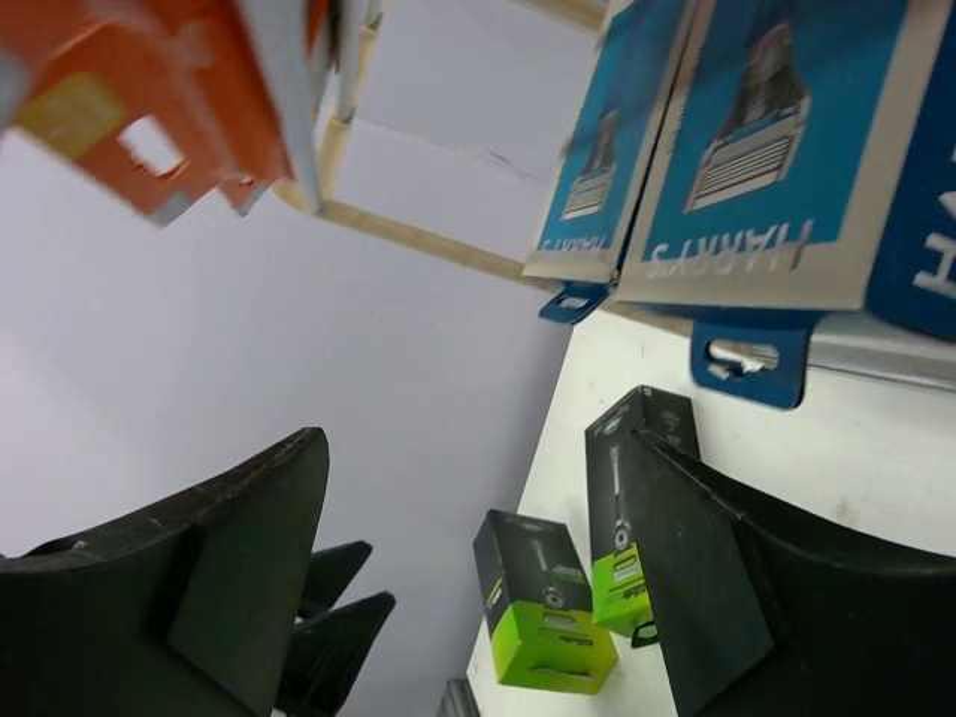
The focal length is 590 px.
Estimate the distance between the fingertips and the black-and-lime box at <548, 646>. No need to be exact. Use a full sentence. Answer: From the end effector fingertips to the black-and-lime box at <548, 646> it is 44 cm.
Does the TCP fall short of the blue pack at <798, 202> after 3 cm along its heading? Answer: Yes
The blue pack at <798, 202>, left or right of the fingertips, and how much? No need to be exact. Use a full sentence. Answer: In the left-right direction, the blue pack at <798, 202> is displaced from the claw by 8 cm right.
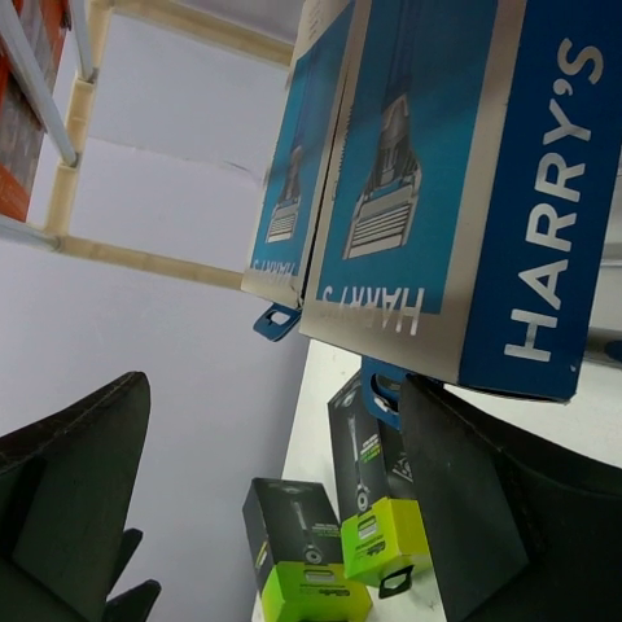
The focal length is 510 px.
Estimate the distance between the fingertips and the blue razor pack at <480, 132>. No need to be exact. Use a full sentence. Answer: From the end effector fingertips to the blue razor pack at <480, 132> it is 8 cm.
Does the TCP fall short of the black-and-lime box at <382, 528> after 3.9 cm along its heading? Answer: Yes
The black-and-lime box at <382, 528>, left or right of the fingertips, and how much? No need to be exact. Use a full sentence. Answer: In the left-right direction, the black-and-lime box at <382, 528> is displaced from the claw by 9 cm right.
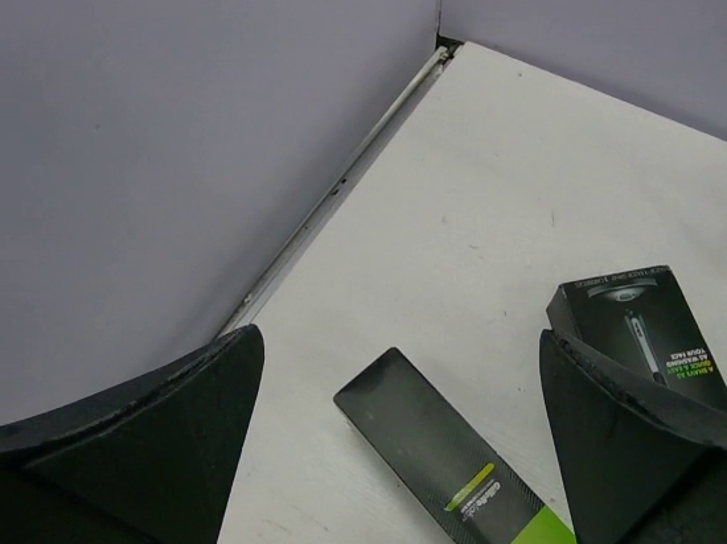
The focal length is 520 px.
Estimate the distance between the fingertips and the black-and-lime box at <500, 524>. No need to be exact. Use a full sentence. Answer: From the end effector fingertips to the black-and-lime box at <500, 524> it is 20 cm.
